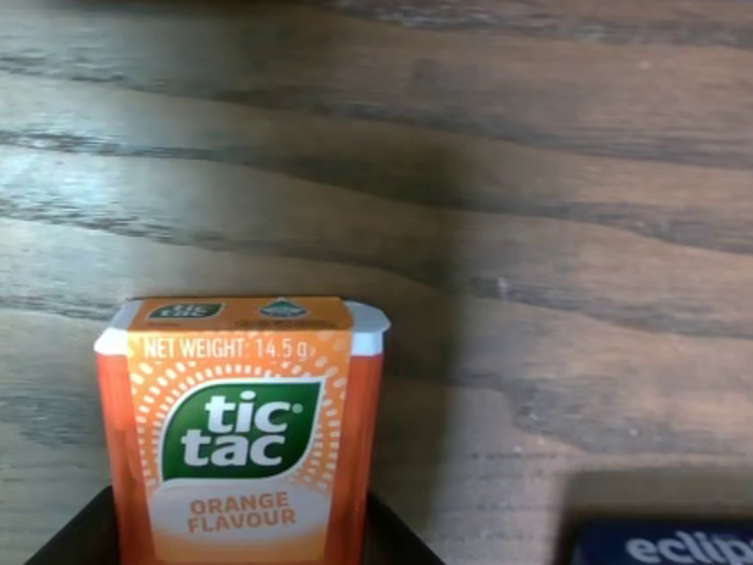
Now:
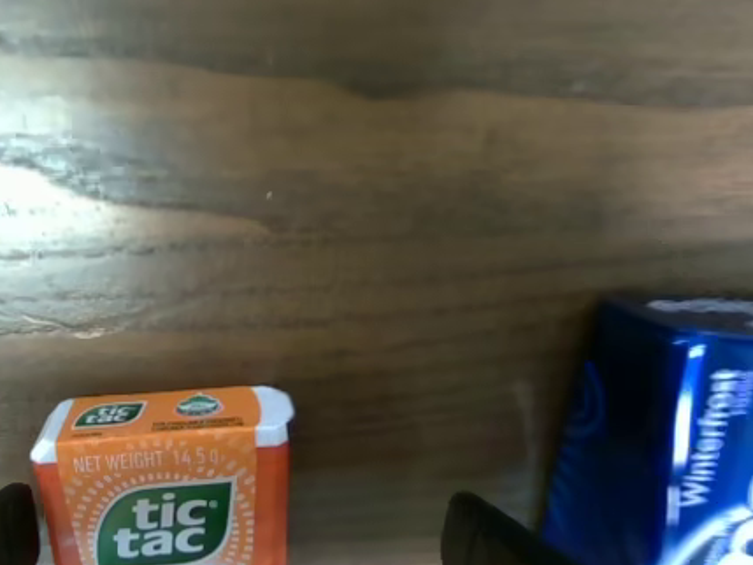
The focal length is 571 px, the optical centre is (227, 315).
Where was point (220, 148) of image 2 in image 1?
out of view
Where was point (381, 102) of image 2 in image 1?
out of view
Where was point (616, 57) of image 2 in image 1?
out of view
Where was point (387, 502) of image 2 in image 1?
out of view
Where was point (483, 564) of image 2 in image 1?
on the gripper
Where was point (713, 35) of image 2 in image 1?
out of view
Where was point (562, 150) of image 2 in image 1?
out of view
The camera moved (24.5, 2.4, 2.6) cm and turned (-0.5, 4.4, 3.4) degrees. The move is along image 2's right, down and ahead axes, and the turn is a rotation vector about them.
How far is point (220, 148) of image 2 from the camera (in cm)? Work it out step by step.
Same point in image 1: out of view, so can't triangulate
Depth by eye ≈ 8.8 cm
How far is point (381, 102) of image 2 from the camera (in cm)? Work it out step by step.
Same point in image 1: out of view, so can't triangulate
Depth by eye ≈ 8.8 cm
